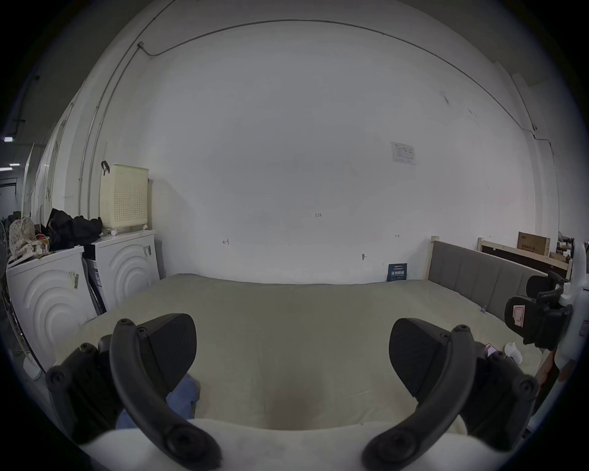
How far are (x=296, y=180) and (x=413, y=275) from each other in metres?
1.179

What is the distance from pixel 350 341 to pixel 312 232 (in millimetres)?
732

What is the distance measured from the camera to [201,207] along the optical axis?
1.135m

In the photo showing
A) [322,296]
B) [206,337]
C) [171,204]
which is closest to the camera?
[206,337]

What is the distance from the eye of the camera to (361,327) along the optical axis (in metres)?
0.641

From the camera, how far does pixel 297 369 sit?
0.432 meters

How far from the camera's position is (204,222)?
115.0cm

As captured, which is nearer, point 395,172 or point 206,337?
point 206,337

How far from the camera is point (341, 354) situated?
0.496 m

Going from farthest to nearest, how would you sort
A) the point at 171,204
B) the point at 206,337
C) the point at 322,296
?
the point at 171,204 → the point at 322,296 → the point at 206,337

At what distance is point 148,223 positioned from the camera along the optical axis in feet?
3.761

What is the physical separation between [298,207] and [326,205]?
0.185 metres

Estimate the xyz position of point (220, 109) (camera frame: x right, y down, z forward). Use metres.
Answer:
(-0.567, -0.970, 1.023)

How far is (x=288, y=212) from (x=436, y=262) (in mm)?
1156

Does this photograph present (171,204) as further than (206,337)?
Yes

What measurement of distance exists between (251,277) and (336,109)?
136.5 cm

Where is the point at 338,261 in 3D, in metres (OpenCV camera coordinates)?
(0.301, 0.177, 1.176)

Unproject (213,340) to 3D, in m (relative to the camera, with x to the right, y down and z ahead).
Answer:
(-0.301, 0.389, 0.526)

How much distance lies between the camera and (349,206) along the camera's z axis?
1.128 metres

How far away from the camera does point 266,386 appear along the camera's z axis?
361mm

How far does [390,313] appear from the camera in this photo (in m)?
0.719

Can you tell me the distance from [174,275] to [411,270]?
185.6 centimetres
